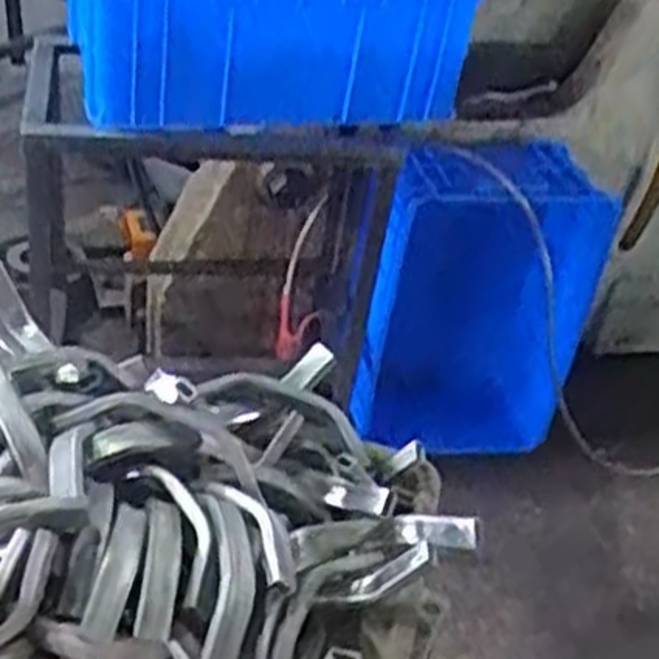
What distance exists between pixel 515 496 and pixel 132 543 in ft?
4.175

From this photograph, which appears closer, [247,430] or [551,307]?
[247,430]

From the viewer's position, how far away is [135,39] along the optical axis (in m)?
1.305

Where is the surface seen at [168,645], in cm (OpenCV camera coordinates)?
(-9.4, 18.5, 62.4)

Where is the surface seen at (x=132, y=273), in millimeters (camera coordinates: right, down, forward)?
(-365, -103, 2020)

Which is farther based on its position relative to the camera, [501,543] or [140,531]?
[501,543]

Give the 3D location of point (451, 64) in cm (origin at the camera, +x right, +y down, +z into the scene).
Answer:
(15.4, -33.4, 143.9)

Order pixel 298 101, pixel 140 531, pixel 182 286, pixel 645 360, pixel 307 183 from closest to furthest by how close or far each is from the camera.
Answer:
1. pixel 140 531
2. pixel 298 101
3. pixel 307 183
4. pixel 182 286
5. pixel 645 360

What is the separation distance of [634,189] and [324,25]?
805 millimetres

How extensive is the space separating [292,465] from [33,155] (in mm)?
765

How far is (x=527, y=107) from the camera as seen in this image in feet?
6.199

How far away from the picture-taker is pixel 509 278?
1.735m

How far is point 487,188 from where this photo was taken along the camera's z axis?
165.0 cm

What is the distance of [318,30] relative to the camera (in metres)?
1.348

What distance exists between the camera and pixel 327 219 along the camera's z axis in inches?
69.79

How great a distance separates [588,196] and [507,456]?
46.7cm

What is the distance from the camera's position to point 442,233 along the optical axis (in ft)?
5.516

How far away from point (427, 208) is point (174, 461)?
0.976 meters

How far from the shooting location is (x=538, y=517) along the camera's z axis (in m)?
1.840

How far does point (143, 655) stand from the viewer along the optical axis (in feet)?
2.035

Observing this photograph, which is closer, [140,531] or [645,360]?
[140,531]

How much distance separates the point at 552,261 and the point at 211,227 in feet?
1.833

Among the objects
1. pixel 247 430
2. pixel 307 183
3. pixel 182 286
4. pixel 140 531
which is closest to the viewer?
pixel 140 531
